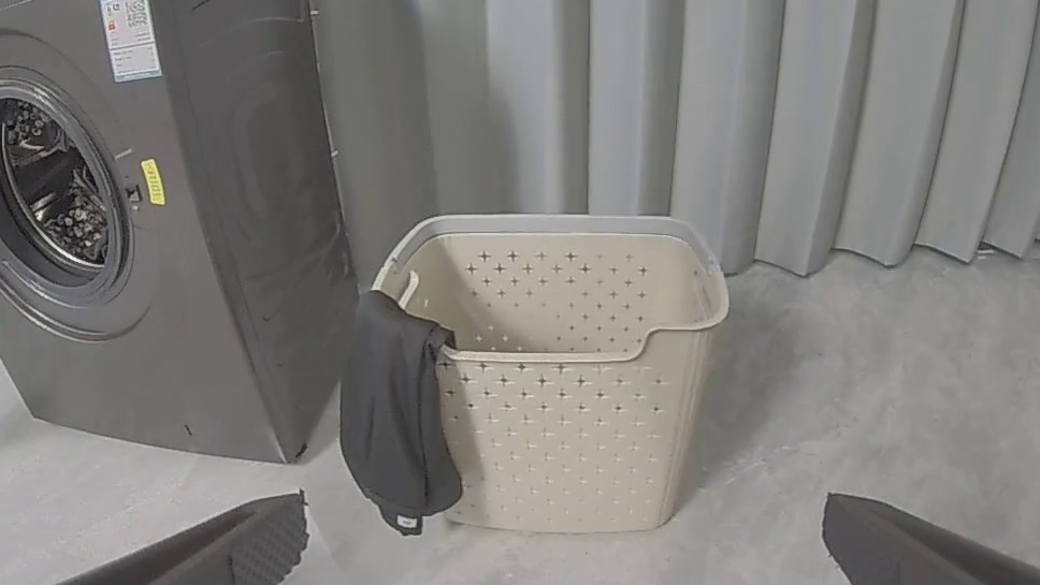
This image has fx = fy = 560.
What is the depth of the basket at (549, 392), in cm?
74.4
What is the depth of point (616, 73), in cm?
107.3
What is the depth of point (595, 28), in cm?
105.6
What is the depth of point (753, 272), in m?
1.283
